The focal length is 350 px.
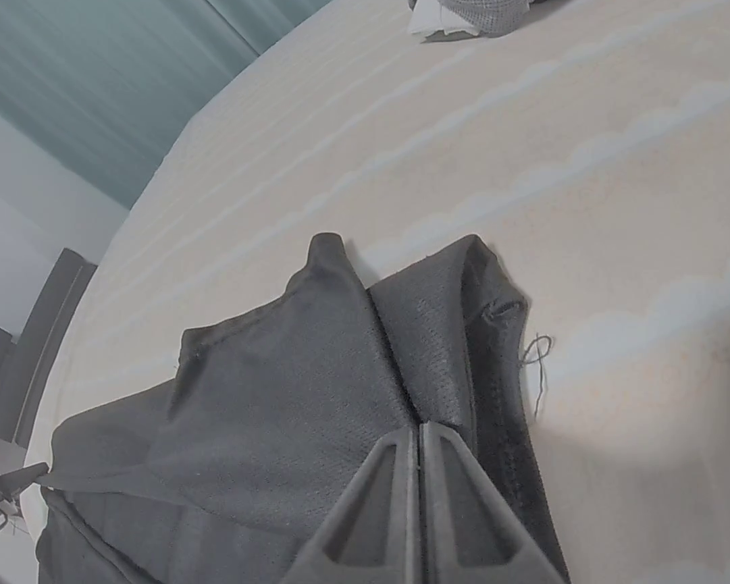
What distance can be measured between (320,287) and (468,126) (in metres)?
0.123

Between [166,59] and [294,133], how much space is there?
1.704 meters

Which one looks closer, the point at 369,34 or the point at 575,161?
the point at 575,161

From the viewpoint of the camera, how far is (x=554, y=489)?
8.8 cm

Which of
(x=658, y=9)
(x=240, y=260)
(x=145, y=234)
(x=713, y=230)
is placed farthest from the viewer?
(x=145, y=234)

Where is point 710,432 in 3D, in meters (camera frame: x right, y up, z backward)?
(0.091, -0.042, -0.065)

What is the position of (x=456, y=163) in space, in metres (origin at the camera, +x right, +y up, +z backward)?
(0.048, 0.068, -0.172)

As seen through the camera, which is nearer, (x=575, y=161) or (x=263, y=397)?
(x=575, y=161)

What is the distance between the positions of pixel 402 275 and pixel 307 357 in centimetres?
5.5

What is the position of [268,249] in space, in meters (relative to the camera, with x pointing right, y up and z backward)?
(-0.071, 0.030, -0.254)

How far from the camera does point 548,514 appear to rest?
85 mm

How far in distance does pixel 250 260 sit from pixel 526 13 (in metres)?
0.292

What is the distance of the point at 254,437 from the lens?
0.147 m

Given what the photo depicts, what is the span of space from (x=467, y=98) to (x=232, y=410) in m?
0.223

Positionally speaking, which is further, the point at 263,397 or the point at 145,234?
the point at 145,234

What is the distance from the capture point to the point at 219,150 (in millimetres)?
564

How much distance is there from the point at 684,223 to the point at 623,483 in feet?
0.287

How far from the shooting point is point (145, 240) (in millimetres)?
594

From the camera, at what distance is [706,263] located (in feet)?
0.264

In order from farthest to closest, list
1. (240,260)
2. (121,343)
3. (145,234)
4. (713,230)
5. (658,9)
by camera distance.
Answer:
(145,234)
(121,343)
(240,260)
(658,9)
(713,230)

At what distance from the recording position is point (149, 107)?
1651 millimetres

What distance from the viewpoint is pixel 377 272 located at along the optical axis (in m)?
0.171

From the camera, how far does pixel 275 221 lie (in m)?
0.270
